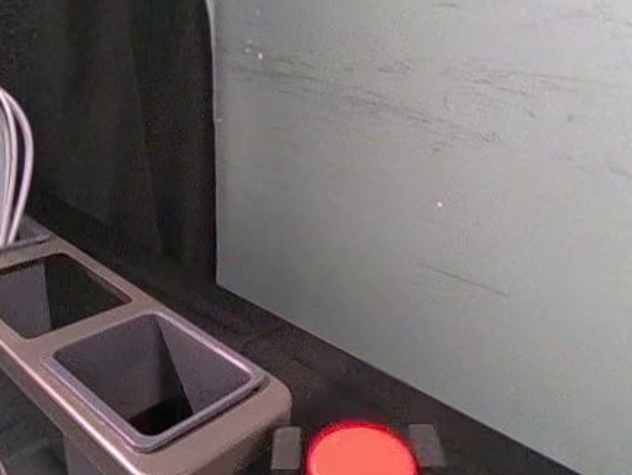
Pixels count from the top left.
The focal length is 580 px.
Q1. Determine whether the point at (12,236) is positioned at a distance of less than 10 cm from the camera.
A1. no

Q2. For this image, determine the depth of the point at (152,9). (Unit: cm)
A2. About 84.2 cm.

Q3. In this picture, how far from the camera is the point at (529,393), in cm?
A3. That's 73.9 cm.

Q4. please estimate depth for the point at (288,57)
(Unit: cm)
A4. Looks like 82.7 cm.

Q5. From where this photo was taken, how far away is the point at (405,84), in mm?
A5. Depth: 724 mm.

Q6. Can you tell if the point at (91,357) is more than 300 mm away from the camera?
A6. no

